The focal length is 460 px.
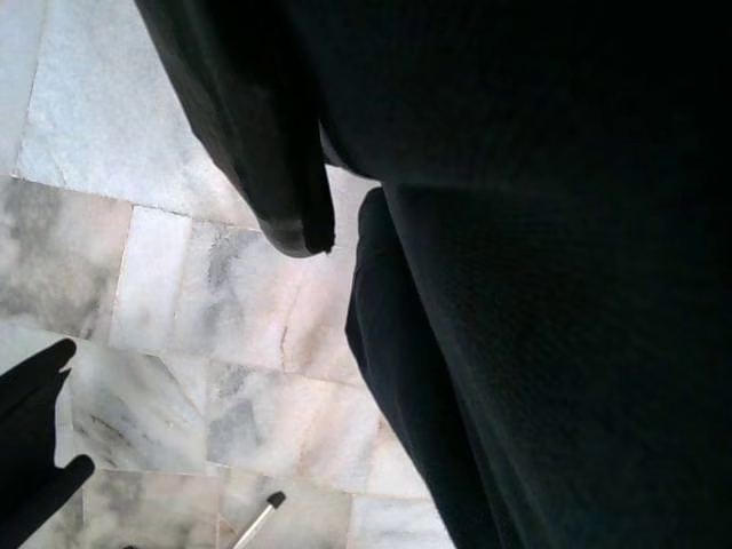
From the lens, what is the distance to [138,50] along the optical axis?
0.71 meters

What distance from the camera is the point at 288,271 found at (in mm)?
819

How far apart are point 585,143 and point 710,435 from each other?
4.7 centimetres

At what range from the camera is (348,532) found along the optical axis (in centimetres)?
101.6

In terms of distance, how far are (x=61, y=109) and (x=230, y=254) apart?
1.211ft

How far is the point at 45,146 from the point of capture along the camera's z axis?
2.590 ft

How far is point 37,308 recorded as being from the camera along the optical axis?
2.988 ft

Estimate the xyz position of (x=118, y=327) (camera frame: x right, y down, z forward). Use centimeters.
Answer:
(-49.4, 8.9, 90.3)

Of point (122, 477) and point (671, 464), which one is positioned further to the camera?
point (122, 477)

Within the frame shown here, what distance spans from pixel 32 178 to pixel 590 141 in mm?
994

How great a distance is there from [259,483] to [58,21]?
3.070 feet

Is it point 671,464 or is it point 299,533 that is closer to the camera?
point 671,464

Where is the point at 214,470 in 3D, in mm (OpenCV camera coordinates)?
(-335, 415, 999)

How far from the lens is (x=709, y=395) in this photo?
0.07 m

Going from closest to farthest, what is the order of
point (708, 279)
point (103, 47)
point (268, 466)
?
point (708, 279)
point (103, 47)
point (268, 466)

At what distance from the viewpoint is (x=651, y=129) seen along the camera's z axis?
65mm

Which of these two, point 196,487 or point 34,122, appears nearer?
point 34,122

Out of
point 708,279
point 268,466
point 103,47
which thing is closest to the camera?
point 708,279

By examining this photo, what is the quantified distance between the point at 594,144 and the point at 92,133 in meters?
0.89

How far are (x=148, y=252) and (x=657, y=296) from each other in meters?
0.89

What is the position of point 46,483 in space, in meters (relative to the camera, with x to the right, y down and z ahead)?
(-0.572, 0.358, 0.806)

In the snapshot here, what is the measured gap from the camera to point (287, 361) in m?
0.88

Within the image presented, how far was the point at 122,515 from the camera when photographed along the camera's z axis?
3.550 ft
